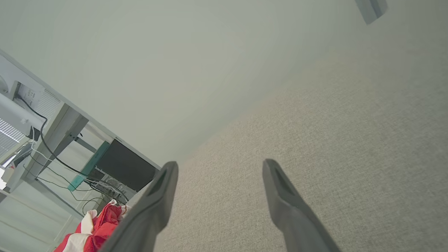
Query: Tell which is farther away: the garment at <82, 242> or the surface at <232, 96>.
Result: The surface at <232, 96>.
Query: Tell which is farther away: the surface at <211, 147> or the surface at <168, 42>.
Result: The surface at <168, 42>.
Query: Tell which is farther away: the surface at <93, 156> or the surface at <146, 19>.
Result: The surface at <93, 156>.
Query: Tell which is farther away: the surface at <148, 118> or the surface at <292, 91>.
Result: The surface at <148, 118>.
